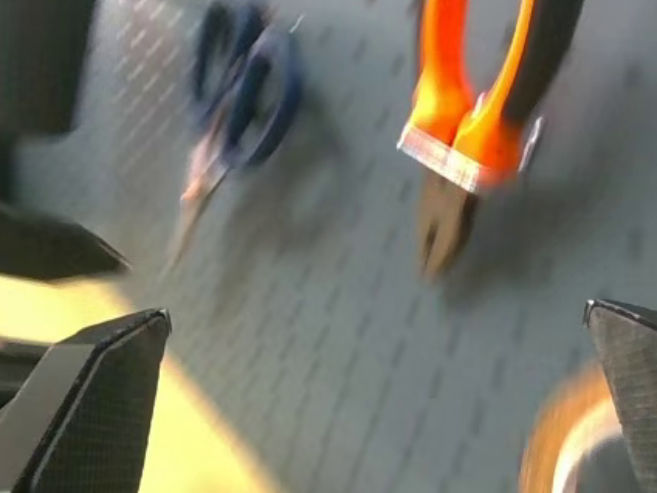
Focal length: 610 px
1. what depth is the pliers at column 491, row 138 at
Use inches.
roughly 7.6 inches
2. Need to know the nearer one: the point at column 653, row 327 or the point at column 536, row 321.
the point at column 653, row 327
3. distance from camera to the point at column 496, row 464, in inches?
roughly 9.9 inches
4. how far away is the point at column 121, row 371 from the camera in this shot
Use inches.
roughly 3.3 inches
